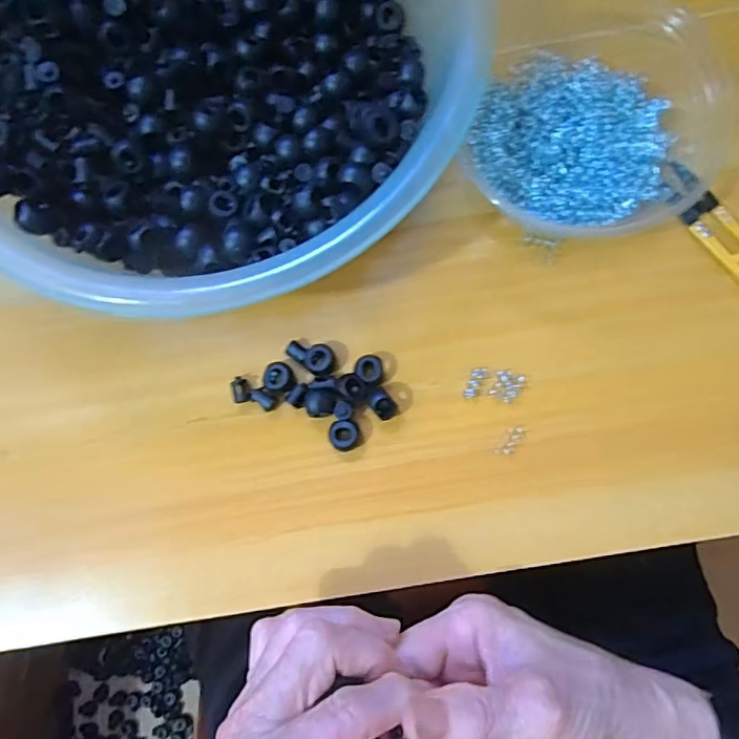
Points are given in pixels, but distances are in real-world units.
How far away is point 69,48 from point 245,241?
0.128 metres

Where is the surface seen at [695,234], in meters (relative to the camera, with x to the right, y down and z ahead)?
(0.184, -0.076, 0.330)

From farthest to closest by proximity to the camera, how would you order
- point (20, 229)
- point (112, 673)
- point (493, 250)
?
1. point (112, 673)
2. point (493, 250)
3. point (20, 229)

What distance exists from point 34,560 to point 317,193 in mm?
248

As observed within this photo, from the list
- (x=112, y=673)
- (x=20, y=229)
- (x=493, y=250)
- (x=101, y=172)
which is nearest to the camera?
(x=20, y=229)

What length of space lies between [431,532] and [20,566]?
0.224 metres

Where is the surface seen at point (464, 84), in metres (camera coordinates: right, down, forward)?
(0.042, -0.126, 0.259)

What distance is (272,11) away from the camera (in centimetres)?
33.1

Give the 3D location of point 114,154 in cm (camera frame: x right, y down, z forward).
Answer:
(-12.9, -10.8, 29.5)

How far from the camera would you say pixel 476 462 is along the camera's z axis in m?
0.319

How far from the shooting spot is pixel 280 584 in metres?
0.308

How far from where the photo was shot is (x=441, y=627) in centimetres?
27.1

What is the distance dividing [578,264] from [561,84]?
0.099 metres

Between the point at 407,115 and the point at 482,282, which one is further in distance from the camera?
the point at 482,282

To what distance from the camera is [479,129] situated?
31.3cm

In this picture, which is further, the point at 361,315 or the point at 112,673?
the point at 112,673

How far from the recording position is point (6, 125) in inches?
11.05

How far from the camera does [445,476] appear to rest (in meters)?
0.319

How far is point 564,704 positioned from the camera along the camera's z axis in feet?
0.756

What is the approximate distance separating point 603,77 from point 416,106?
4.50 inches

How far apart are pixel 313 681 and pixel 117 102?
0.293 metres

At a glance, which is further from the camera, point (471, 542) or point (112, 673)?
point (112, 673)

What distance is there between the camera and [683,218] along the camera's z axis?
0.332 meters
